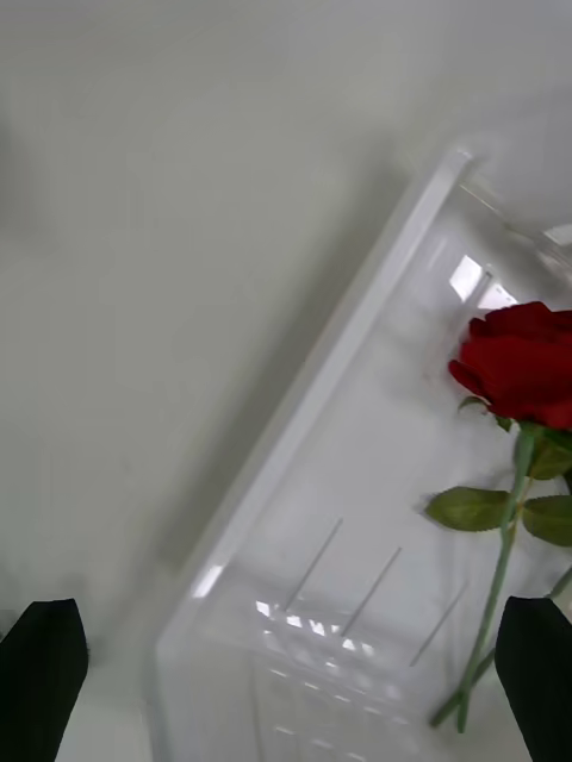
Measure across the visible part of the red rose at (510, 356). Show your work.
Physical span ≈ 6.0 cm
Endpoints: (510, 307), (510, 417)
Span in the image = 417 - 307 = 110 px
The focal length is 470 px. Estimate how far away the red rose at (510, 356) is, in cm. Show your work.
Distance from the camera = focal length · physical span / span in the image = 470 · 6.0 / 110 = 25.6 cm
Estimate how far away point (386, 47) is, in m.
0.257
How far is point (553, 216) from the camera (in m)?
0.286
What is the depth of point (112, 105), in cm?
24.4
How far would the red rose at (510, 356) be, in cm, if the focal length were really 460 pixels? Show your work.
Distance from the camera = focal length · physical span / span in the image = 460 · 6.0 / 110 = 25.1 cm
